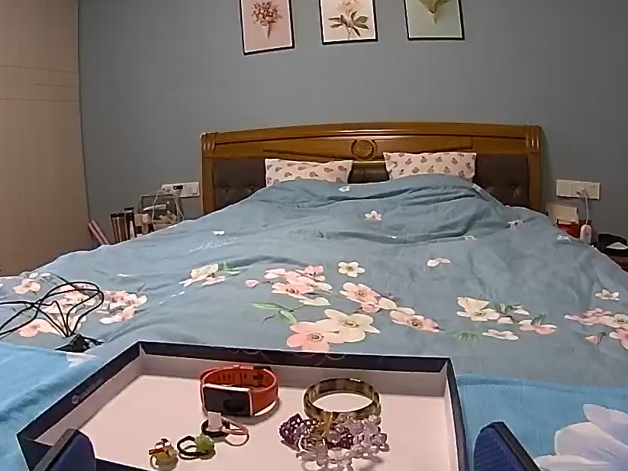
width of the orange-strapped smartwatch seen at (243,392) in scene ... 6.3 centimeters
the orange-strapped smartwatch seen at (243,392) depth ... 36.3 centimeters
